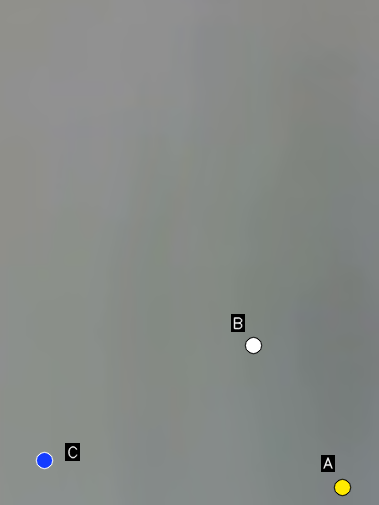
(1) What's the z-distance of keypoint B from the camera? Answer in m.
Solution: 0.514 m
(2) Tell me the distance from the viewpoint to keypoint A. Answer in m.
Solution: 0.488 m
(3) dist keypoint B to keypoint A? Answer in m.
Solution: 0.075 m
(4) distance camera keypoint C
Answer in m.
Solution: 0.560 m
